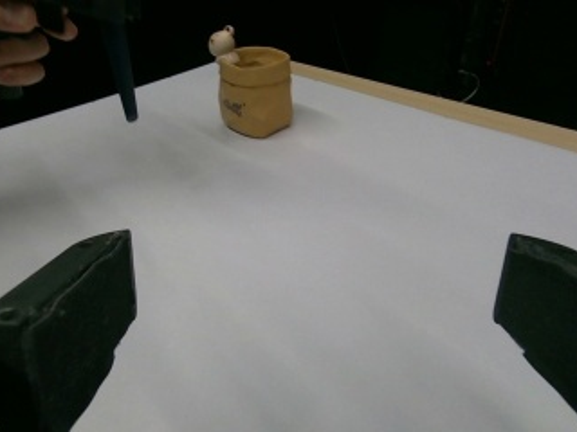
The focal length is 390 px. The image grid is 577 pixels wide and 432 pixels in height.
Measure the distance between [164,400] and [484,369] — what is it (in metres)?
0.164

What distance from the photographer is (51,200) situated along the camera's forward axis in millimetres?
351

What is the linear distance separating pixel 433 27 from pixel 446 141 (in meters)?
1.382

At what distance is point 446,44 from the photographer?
1558mm

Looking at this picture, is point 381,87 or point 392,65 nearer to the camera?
point 381,87

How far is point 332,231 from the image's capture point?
0.296m

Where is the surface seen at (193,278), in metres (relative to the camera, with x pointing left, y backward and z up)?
(0.065, -0.265, -0.043)

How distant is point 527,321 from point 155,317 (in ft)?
0.687

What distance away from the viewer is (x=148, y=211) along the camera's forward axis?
330mm

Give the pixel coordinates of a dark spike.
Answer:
[121, 81]

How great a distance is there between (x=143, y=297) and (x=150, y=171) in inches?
6.53

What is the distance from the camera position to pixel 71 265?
7.1cm

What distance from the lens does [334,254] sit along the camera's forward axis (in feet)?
0.904

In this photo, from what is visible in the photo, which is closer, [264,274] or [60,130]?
[264,274]

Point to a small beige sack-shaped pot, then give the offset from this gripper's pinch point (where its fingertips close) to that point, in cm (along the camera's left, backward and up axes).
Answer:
(255, 92), offset (3.9, -28.4, 13.4)

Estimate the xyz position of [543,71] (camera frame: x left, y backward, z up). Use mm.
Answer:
(-910, -1421, 518)

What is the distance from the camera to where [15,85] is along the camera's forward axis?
29.0cm

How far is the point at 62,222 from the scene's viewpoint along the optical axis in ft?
1.065

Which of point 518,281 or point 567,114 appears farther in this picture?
point 567,114
